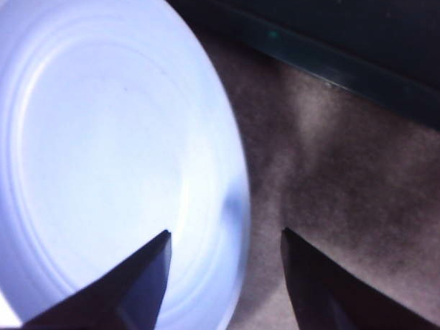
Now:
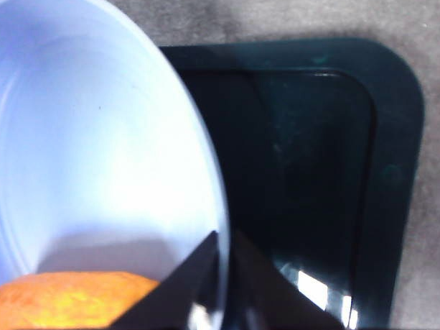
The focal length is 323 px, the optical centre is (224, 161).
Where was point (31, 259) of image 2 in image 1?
out of view
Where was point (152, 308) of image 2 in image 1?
on the gripper
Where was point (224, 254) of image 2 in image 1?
moved
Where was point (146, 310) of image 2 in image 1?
on the gripper
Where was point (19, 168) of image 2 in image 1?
out of view
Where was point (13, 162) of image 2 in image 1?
out of view
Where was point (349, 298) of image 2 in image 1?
out of view
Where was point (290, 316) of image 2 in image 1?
on the gripper
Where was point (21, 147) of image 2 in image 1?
out of view
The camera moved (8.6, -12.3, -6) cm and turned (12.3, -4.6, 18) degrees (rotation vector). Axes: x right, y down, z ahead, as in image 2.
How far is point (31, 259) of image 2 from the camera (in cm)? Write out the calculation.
Same point in image 1: out of view, so can't triangulate
Estimated depth ≈ 20.3 cm
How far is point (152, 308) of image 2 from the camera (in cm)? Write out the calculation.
Same point in image 1: it moves with the camera, so can't triangulate
Estimated depth ≈ 7.1 cm
